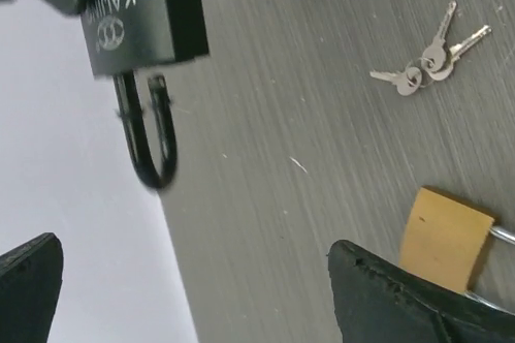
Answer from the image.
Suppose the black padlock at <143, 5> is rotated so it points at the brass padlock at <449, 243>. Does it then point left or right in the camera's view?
Right.
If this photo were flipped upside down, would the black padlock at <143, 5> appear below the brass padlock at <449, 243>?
Yes.
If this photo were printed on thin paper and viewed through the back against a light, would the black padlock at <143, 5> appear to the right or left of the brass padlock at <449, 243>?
Right.
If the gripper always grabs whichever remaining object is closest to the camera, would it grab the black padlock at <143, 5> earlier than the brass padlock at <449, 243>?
Yes.
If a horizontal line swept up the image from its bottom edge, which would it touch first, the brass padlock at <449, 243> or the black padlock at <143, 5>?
The brass padlock.
